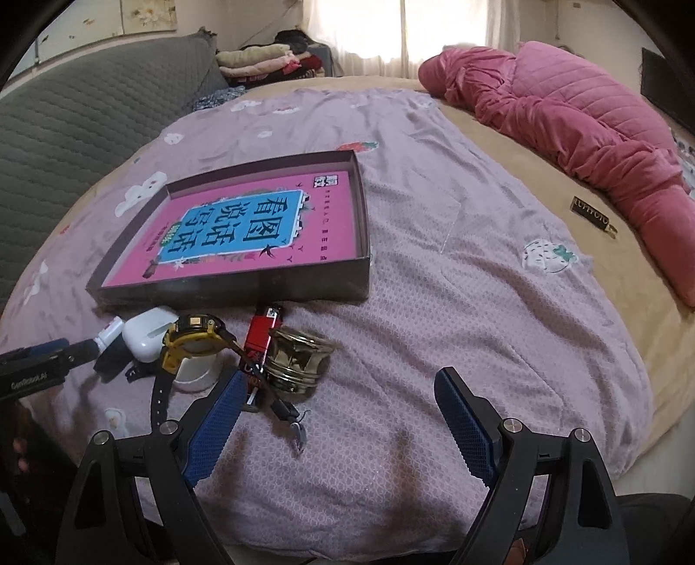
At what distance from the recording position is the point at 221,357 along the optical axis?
0.598ft

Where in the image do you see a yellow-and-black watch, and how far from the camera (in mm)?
(191,341), 152 mm

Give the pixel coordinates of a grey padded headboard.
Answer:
[65,131]

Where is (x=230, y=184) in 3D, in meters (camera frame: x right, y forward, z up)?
(-0.165, 0.346, 0.166)

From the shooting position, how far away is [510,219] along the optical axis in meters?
0.261

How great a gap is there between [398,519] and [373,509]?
0.054 ft

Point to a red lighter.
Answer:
(265, 326)

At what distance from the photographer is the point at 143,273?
0.238m

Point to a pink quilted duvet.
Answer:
[587, 131]

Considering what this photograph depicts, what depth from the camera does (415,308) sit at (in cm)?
19.5

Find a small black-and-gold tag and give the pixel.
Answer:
(591, 213)

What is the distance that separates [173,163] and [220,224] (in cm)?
38.6

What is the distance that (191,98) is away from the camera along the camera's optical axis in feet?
3.196

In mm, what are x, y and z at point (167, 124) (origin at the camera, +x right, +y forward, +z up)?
(-821, 854, 811)

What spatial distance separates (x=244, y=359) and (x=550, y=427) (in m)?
0.215

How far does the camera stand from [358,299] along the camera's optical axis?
8.15 inches

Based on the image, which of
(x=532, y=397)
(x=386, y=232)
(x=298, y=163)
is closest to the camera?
(x=532, y=397)

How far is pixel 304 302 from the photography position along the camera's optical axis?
206 mm

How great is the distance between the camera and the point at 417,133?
449 mm

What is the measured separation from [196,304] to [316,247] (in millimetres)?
118

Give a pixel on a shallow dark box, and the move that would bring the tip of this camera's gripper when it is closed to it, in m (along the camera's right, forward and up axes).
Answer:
[230,292], offset (-0.088, 0.067, 0.041)

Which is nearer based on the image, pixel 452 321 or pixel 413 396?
pixel 413 396

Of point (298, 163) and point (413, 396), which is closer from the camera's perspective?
point (413, 396)
